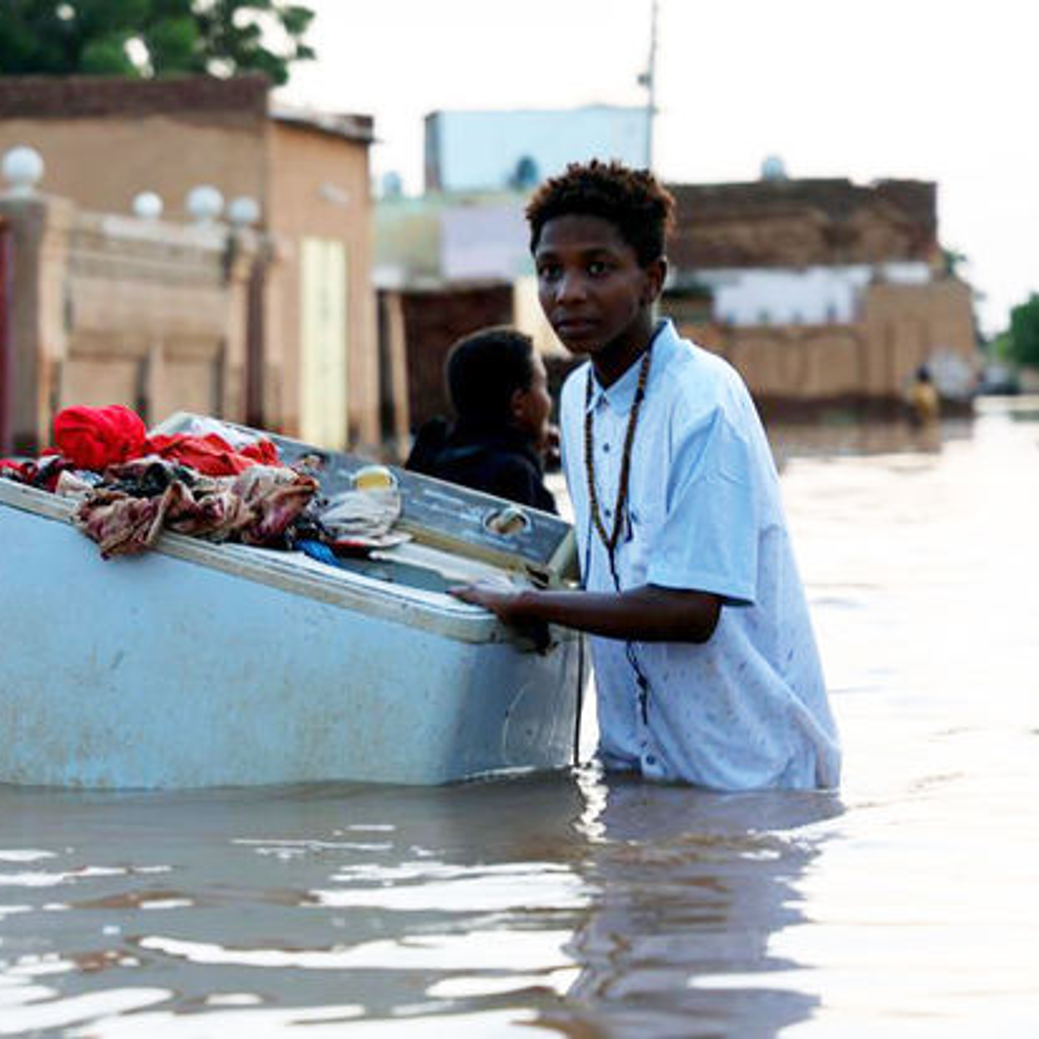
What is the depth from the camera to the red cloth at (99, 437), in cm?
592.2
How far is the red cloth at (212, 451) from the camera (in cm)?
597.3
